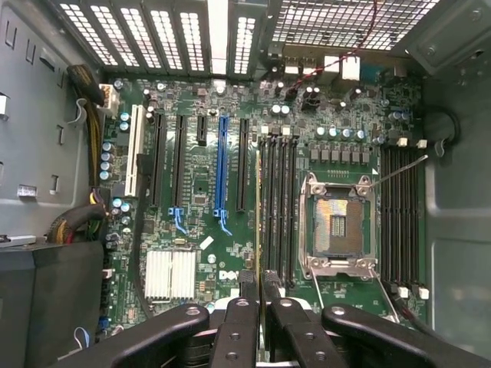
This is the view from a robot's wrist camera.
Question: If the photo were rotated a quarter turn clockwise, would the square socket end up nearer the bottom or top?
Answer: bottom

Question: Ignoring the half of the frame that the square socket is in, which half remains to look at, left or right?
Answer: left

